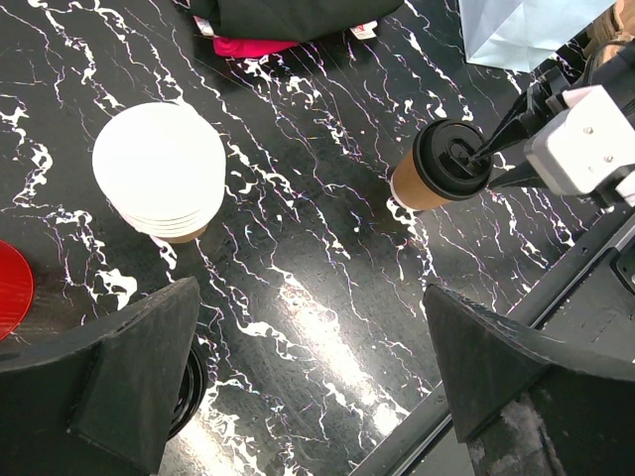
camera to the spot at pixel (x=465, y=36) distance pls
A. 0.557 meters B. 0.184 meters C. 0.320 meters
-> A.
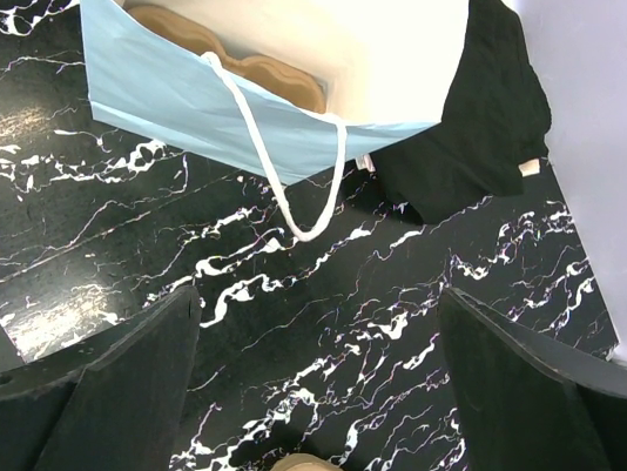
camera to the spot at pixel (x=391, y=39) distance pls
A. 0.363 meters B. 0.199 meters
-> A.
